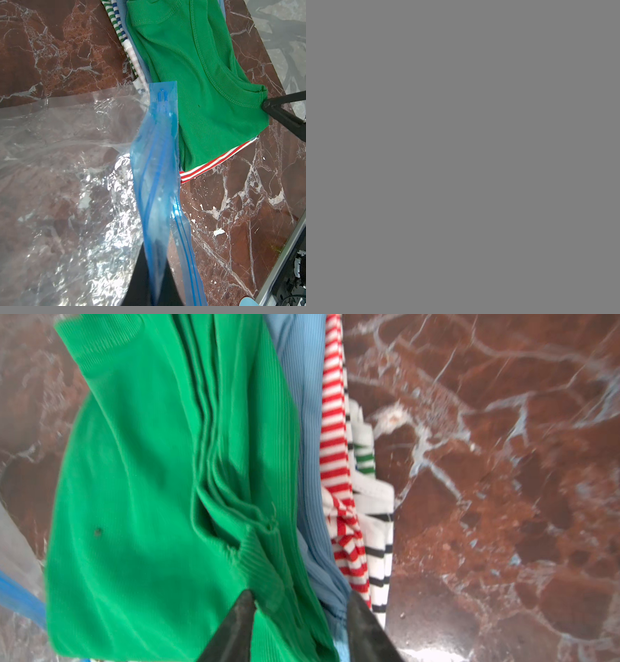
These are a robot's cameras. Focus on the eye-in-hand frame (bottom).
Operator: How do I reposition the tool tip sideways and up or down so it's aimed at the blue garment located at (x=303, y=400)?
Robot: Right: 0.2 cm and up: 5.6 cm
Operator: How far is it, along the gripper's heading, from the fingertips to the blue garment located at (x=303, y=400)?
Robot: Approximately 8.9 cm
